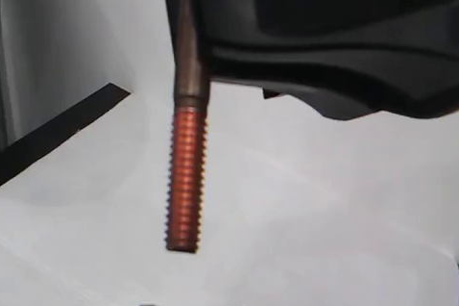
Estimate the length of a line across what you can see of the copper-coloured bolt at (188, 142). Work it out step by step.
Actual span: about 4.3 cm
Edges: (183, 251), (194, 22)
Apparent span = sqrt((194 - 183)^2 + (251 - 22)^2) = 229 px
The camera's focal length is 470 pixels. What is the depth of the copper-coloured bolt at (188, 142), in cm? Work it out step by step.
Distance from the camera = focal length * actual span / apparent span = 470 * 4.3 / 229 = 8.8 cm
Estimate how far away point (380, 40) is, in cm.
8.9
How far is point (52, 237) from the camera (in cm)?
48.5
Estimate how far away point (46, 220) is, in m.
0.50
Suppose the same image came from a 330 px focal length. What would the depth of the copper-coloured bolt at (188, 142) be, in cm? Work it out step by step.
Distance from the camera = focal length * actual span / apparent span = 330 * 4.3 / 229 = 6.2 cm
